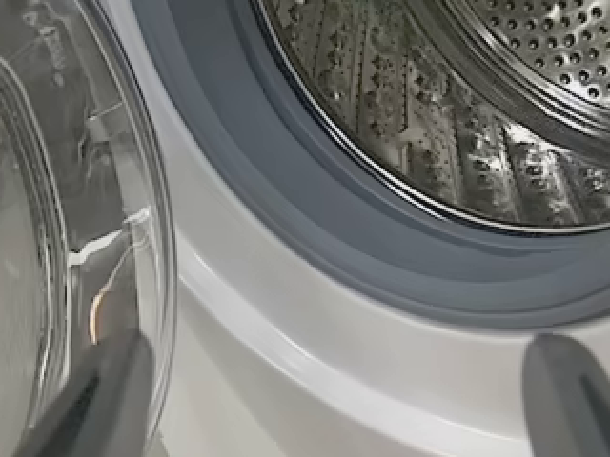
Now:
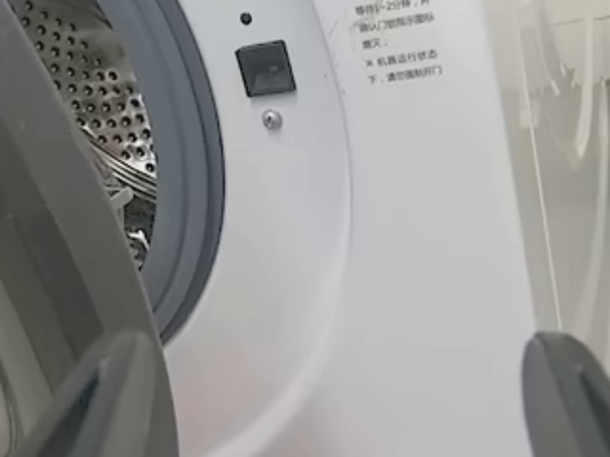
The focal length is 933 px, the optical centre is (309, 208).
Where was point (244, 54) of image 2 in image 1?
out of view
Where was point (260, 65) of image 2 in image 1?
out of view
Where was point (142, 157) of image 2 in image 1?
out of view
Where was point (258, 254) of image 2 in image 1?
out of view
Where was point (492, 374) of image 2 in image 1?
out of view
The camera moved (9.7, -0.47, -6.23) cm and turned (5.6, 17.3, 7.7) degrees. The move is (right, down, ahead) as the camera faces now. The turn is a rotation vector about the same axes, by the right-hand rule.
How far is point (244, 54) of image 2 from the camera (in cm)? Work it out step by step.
Same point in image 1: out of view, so can't triangulate
Depth ≈ 36.6 cm
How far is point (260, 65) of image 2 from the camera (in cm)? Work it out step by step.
Same point in image 1: out of view, so can't triangulate
Depth ≈ 36.8 cm
